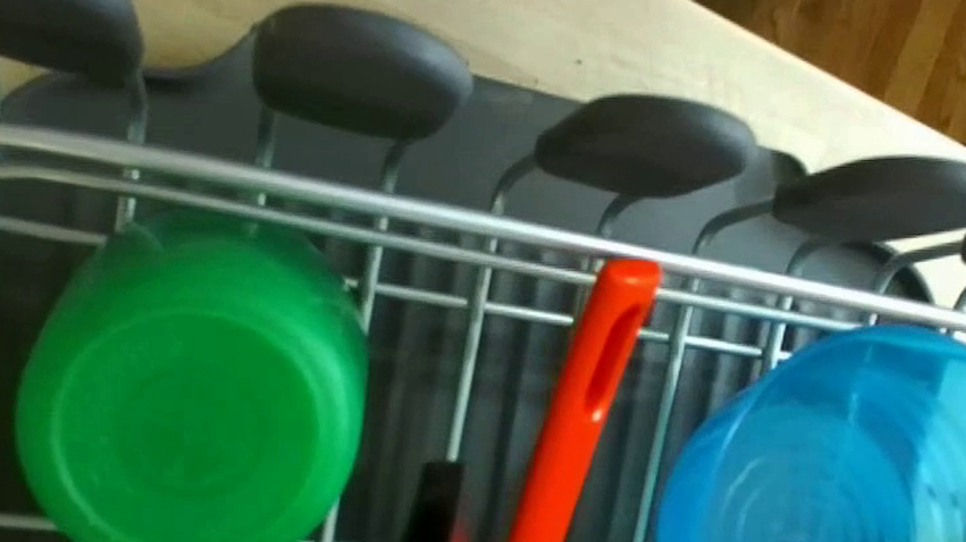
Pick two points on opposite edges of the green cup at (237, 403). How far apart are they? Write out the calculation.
Physical size ~ 5.6 cm
Edge pixels: (26, 369), (360, 424)
Size in pixels = sqrt((360 - 26)**2 + (424 - 369)**2) = 338 px
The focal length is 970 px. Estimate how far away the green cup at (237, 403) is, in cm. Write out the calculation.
Depth = focal length * physical size / size in pixels = 970 * 5.6 / 338 = 16.1 cm
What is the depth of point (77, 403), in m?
0.163
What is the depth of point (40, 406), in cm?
16.1
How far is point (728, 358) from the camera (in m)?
0.313
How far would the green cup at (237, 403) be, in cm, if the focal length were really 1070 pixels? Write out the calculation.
Depth = focal length * physical size / size in pixels = 1070 * 5.6 / 338 = 17.7 cm
